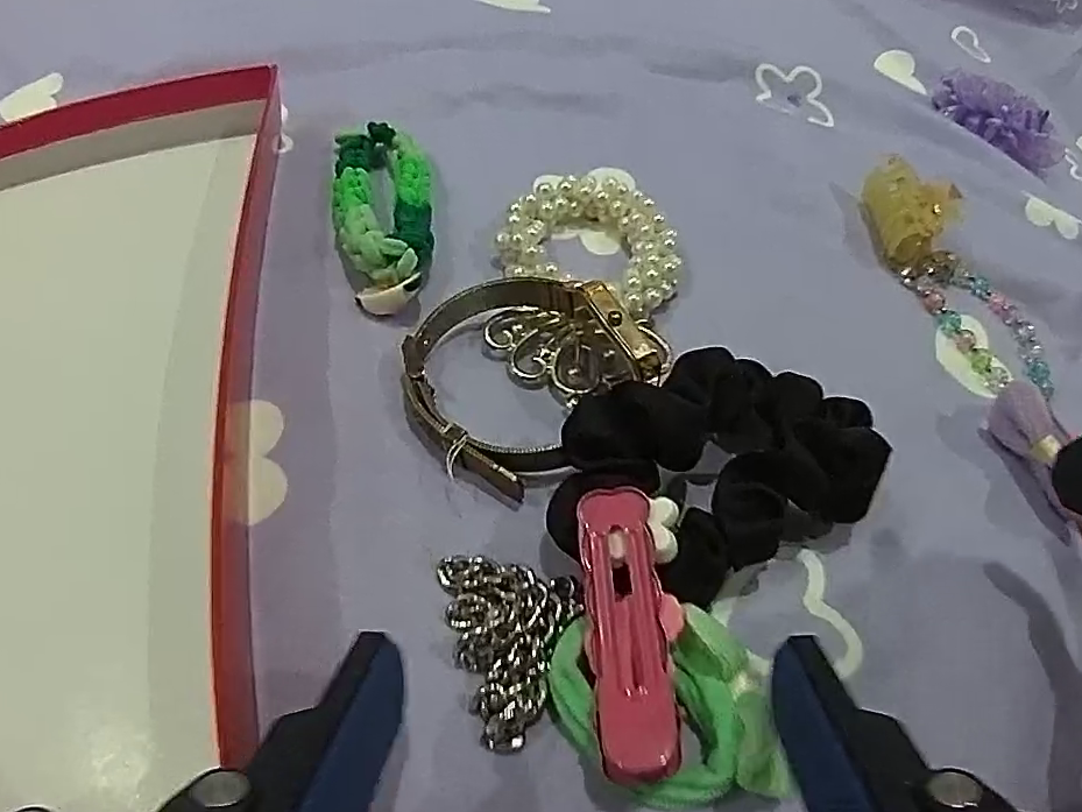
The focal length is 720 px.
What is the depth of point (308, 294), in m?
0.196
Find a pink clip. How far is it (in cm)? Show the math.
Pixel: (627, 630)
Edges: (584, 638), (682, 632)
Apparent size = √((682 - 584)² + (638 - 632)²) = 98 px
Physical size ≈ 1.9 cm
Distance = focal length · physical size / apparent size = 720 · 1.9 / 98 = 14.0 cm
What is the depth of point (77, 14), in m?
0.250
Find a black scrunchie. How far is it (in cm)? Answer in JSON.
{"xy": [736, 444], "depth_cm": 16.5}
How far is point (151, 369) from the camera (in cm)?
17.3
